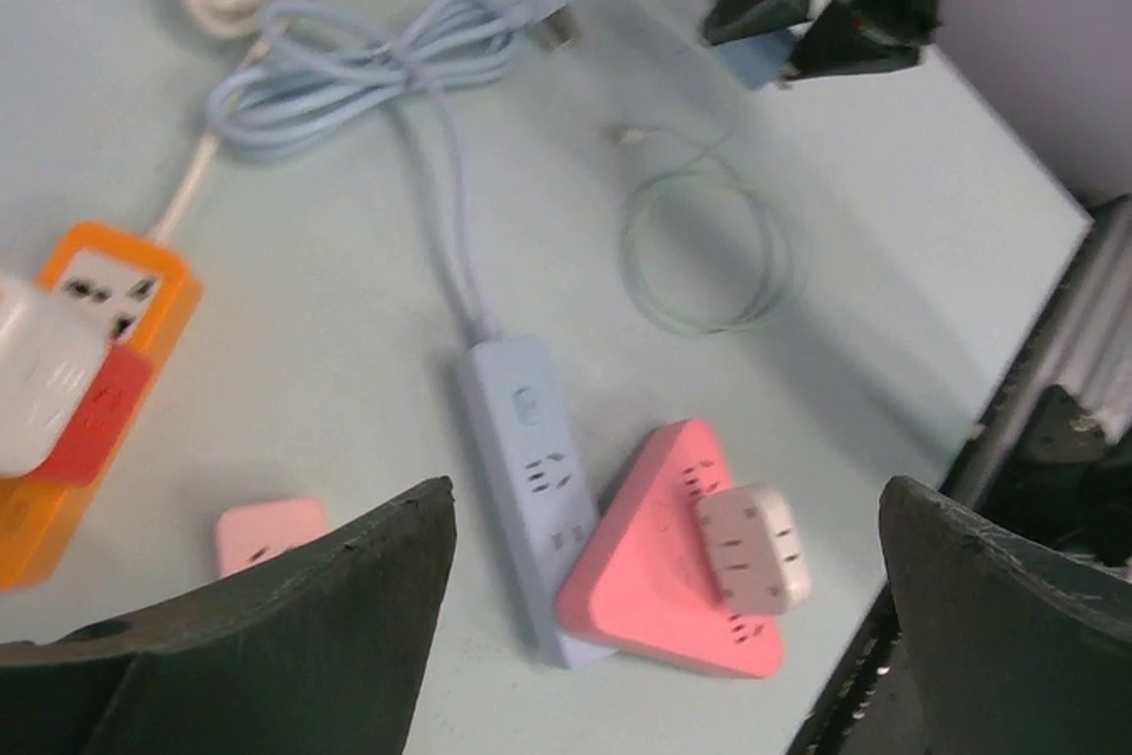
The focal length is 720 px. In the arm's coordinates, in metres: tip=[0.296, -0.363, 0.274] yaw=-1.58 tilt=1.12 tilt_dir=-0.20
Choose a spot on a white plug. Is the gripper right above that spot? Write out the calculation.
White plug: pixel (744, 514)
Going straight down, the gripper lands at: (493, 531)
Error right in the image ≈ 0.113 m
Error up in the image ≈ 0.007 m
Image right, in the arm's axes = (cos(yaw), sin(yaw)) = (cos(-1.58), sin(-1.58)) = (-0.009, -1.000)
Image up, in the arm's axes = (-sin(yaw), cos(yaw)) = (1.000, -0.009)
Move = error right · image right + error up · image up = 0.113 · (-0.009, -1.000) + 0.007 · (1.000, -0.009) = (0.006, -0.113) m
Target = tip + move = (0.296, -0.363) + (0.006, -0.113) = (0.302, -0.476) m
Distance to move = √(0.006² + (-0.113)²) = 0.113 m
Lined up (within 0.02 m)? 0.113 ≥ 0.02, so no
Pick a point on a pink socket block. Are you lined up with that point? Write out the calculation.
Pink socket block: pixel (262, 531)
Going straight down, the gripper lands at: (493, 531)
Error right in the image ≈ -0.108 m
Error up in the image ≈ -0.002 m
Image right, in the arm's axes = (cos(yaw), sin(yaw)) = (cos(-1.58), sin(-1.58)) = (-0.009, -1.000)
Image up, in the arm's axes = (-sin(yaw), cos(yaw)) = (1.000, -0.009)
Move = error right · image right + error up · image up = -0.108 · (-0.009, -1.000) + (-0.002) · (1.000, -0.009) = (-0.001, 0.108) m
Target = tip + move = (0.296, -0.363) + (-0.001, 0.108) = (0.295, -0.255) m
Distance to move = √((-0.001)² + 0.108²) = 0.108 m
Lined up (within 0.02 m)? 0.108 ≥ 0.02, so no
